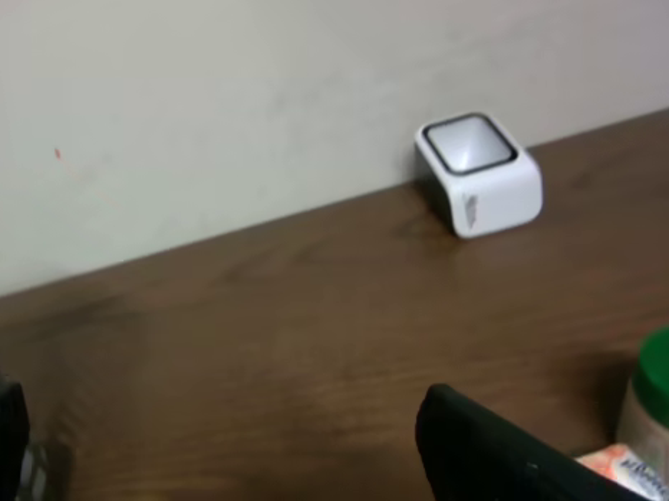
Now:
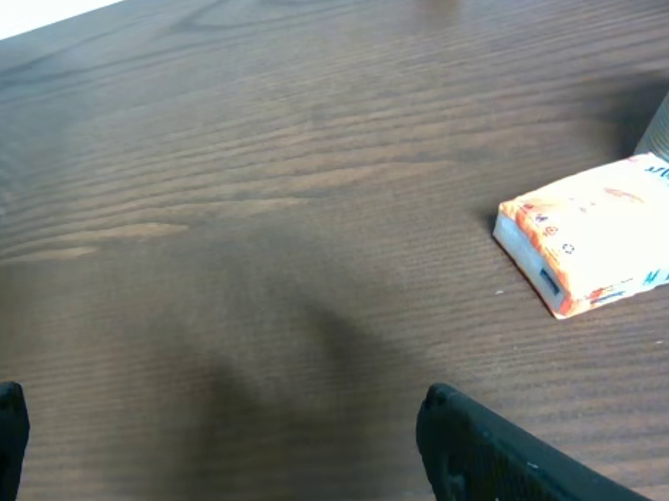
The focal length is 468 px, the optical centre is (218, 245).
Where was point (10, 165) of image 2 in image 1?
[87, 403]
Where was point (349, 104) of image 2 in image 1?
[374, 364]
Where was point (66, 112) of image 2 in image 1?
[135, 353]
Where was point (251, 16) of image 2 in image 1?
[287, 271]
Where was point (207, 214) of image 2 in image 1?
[260, 469]
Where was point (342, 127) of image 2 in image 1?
[370, 387]
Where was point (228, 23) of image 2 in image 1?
[269, 277]
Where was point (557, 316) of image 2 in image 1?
out of view
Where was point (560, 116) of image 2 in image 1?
[553, 391]
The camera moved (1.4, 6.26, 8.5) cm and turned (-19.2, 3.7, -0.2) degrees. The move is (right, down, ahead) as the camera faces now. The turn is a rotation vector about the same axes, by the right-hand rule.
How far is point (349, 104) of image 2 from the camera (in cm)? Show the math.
Same point in image 1: (374, 364)
Lens distortion: small
With the camera's turn undone = (374, 364) rotated by (19.2, -3.7, 0.2) degrees = (337, 204)
Parallax in y = 204 - 104 = 100 px
Pixels from centre = 204 - 245 = -41 px
Depth = (focal length * move down - pixels from centre * move ahead) / parallax = (468 * 6.26 - (-41) * 8.5) / 100 = (2929.68 - (-348.5)) / 100 = 3278.18 / 100 = 32.8 cm
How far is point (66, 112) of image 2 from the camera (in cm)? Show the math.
Same point in image 1: (135, 353)
Lens distortion: small
With the camera's turn undone = (135, 353) rotated by (19.2, -3.7, 0.2) degrees = (105, 194)
Parallax in y = 194 - 112 = 82 px
Pixels from centre = 194 - 245 = -51 px
Depth = (focal length * move down - pixels from centre * move ahead) / parallax = (468 * 6.26 - (-51) * 8.5) / 82 = (2929.68 - (-433.5)) / 82 = 3363.18 / 82 = 41.0 cm
